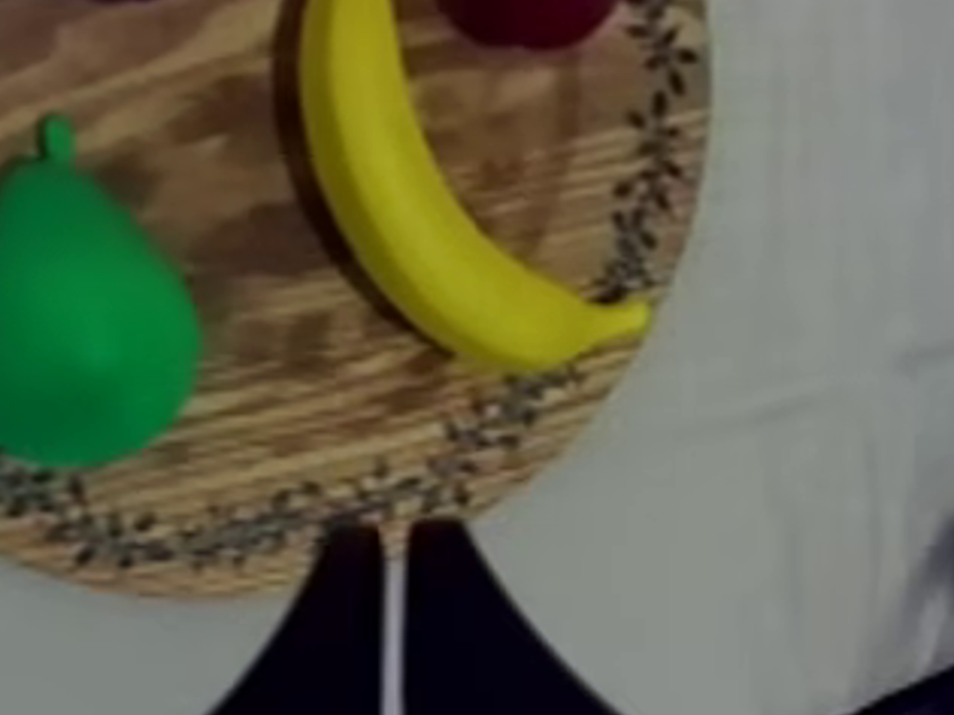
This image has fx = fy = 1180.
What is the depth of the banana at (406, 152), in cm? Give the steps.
Real span ≈ 14.1 cm
Edges: (307, 19), (562, 362)
Span in pixels = sqrt((562 - 307)^2 + (362 - 19)^2) = 427 px
Depth = focal length * real span / span in pixels = 1180 * 14.1 / 427 = 39.0 cm
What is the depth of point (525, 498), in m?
0.430
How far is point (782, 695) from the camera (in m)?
0.484
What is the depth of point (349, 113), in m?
0.355
